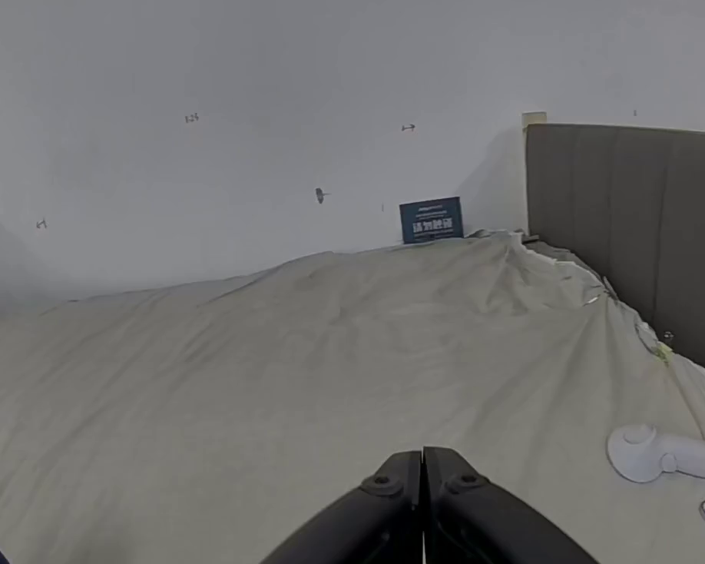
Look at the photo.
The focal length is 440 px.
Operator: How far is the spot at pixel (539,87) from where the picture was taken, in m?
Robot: 1.087 m.
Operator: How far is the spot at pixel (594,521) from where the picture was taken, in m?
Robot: 0.309 m.
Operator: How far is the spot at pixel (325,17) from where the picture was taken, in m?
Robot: 1.042 m.
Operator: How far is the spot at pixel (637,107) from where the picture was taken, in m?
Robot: 1.085 m.
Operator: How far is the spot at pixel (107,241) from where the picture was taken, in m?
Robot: 1.255 m.
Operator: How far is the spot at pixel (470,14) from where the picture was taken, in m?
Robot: 1.025 m.
